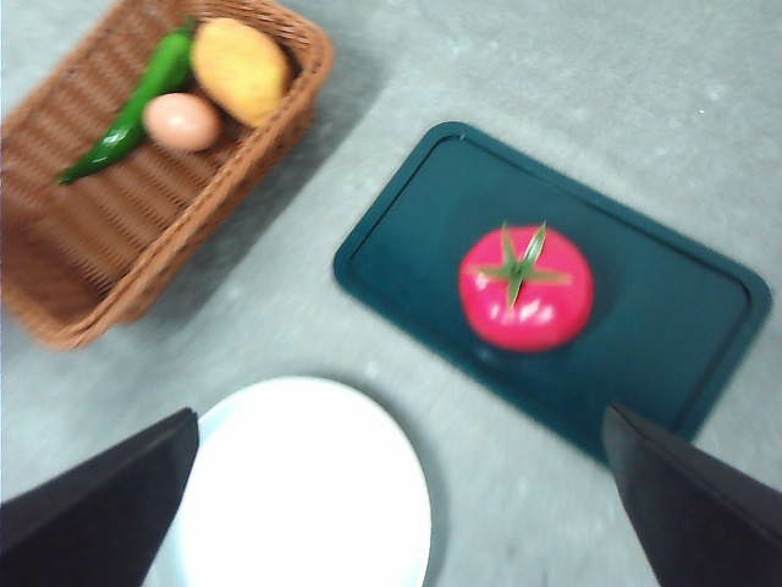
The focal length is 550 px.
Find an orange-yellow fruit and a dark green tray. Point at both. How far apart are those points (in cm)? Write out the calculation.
Orange-yellow fruit: pixel (238, 67), depth ≈ 39.0 cm
Dark green tray: pixel (666, 336), depth ≈ 36.0 cm
Difference across the image ≈ 34.2 cm
Depth difference = 39.0 − 36.0 = 3.0 cm
Straight-line distance = √(difference across the image² + depth difference²) = √(34.2² + 3.0²) = 34.3 cm
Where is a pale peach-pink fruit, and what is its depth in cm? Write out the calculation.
Location: (181, 120)
Edges: (145, 128), (220, 117)
Size in pixels = √((220 − 145)² + (128 − 117)²) = 76 px
Physical size ≈ 5.7 cm
Distance = focal length × physical size ÷ size in pixels = 550 × 5.7 ÷ 76 = 41.2 cm
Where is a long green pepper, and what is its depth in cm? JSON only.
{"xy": [136, 103], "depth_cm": 42.9}
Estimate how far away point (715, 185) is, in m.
0.389
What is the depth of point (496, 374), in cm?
36.7
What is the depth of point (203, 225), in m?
0.407
